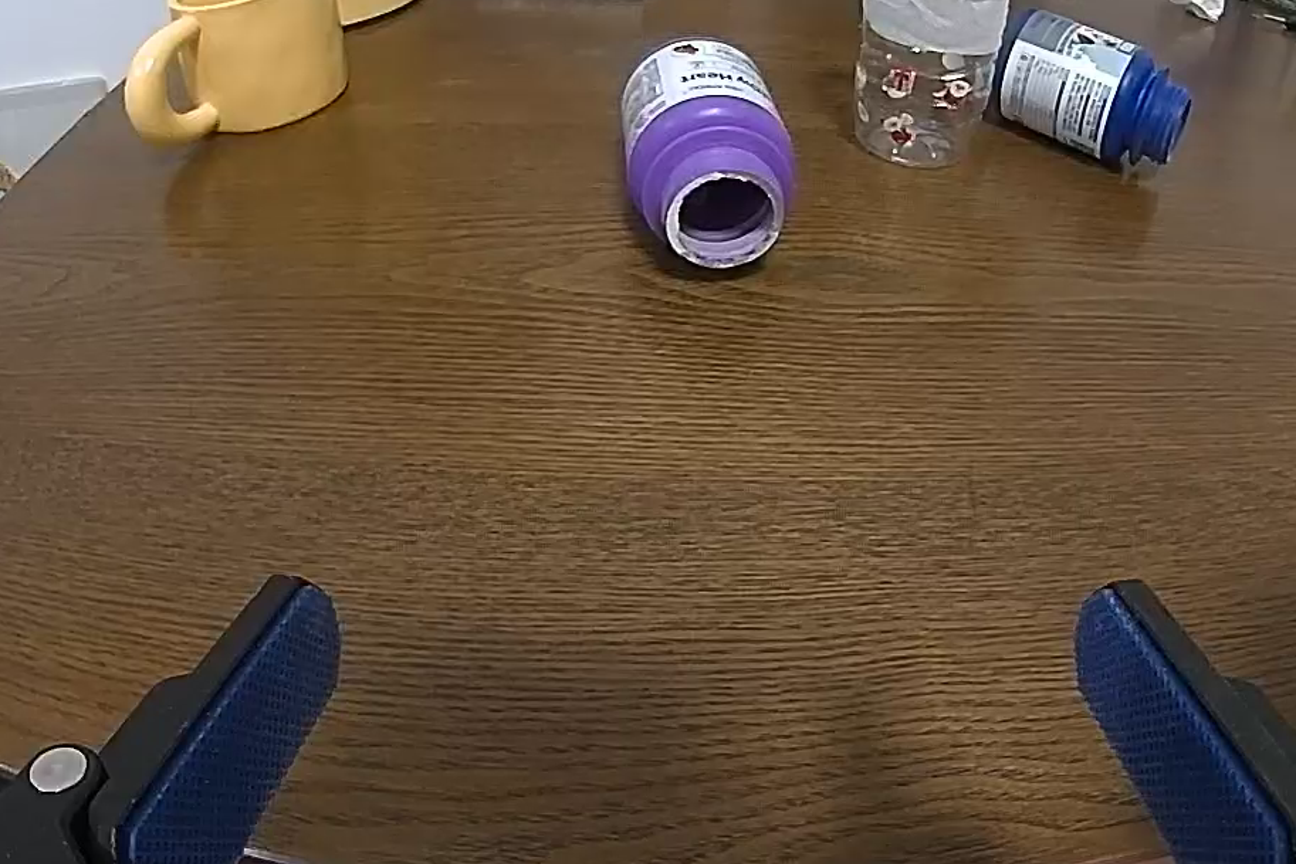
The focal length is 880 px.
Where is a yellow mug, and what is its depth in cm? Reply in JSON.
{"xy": [256, 40], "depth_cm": 38.8}
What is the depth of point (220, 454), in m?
0.25
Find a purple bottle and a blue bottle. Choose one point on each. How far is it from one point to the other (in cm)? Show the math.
Purple bottle: pixel (706, 142), depth ≈ 29.8 cm
Blue bottle: pixel (1068, 84), depth ≈ 39.2 cm
Difference in the image plane ≈ 18.7 cm
Depth difference = 39.2 − 29.8 = 9.4 cm
Total distance = √(difference in the image plane² + depth difference²) = √(18.7² + 9.4²) = 20.9 cm
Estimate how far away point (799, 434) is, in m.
0.27
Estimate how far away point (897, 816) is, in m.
0.18
